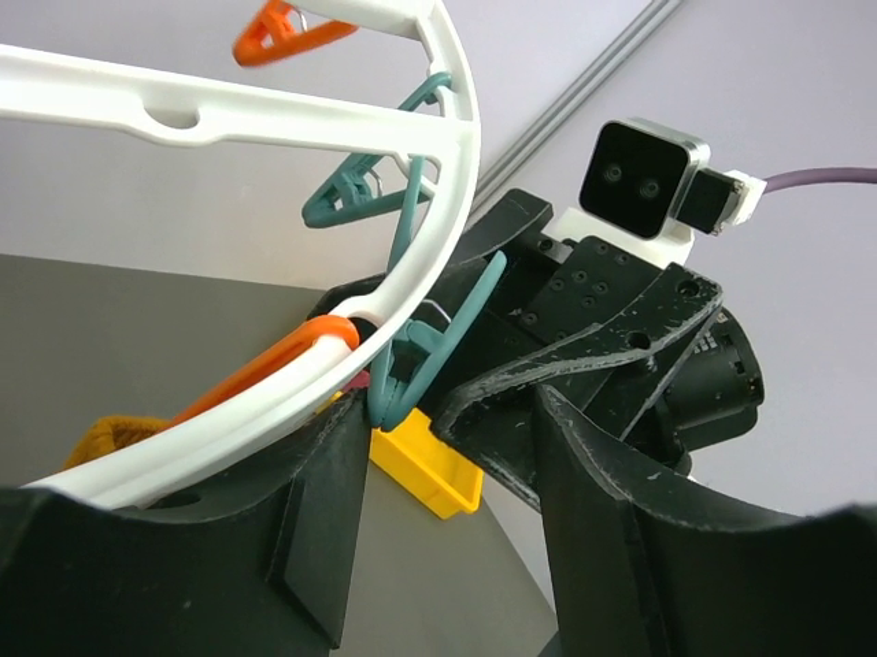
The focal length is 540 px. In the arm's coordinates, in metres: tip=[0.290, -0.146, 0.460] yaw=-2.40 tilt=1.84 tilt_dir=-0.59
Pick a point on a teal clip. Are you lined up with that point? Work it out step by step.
Teal clip: at (393, 397)
Where the gripper would land if it went straight down: (448, 398)
Offset right in the image ~ -0.014 m
Offset up in the image ~ -0.005 m
Image right, in the arm's axes = (cos(yaw), sin(yaw)) = (cos(-2.40), sin(-2.40)) = (-0.737, -0.675)
Image up, in the arm's axes = (-sin(yaw), cos(yaw)) = (0.675, -0.737)
Move = offset right * image right + offset up * image up = -0.014 * (-0.737, -0.675) + (-0.005) * (0.675, -0.737) = (0.007, 0.013) m
Goal = tip + move = (0.290, -0.146) + (0.007, 0.013) = (0.297, -0.133) m
Distance to move = sqrt(0.007**2 + 0.013**2) = 0.015 m
Lined up (within 0.02 m)? 0.015 < 0.02, so yes
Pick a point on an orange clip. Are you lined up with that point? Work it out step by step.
Orange clip: at (296, 342)
Where the gripper would land if it went straight down: (448, 398)
Offset right in the image ~ -0.045 m
Offset up in the image ~ -0.024 m (measured in the arm's xy plane; from this camera angle, the point appears above the landing spot)
Image right, in the arm's axes = (cos(yaw), sin(yaw)) = (cos(-2.40), sin(-2.40)) = (-0.737, -0.675)
Image up, in the arm's axes = (-sin(yaw), cos(yaw)) = (0.675, -0.737)
Move = offset right * image right + offset up * image up = -0.045 * (-0.737, -0.675) + (-0.024) * (0.675, -0.737) = (0.017, 0.048) m
Goal = tip + move = (0.290, -0.146) + (0.017, 0.048) = (0.307, -0.098) m
Distance to move = sqrt(0.017**2 + 0.048**2) = 0.051 m
Lined up (within 0.02 m)? 0.051 >= 0.02, so no
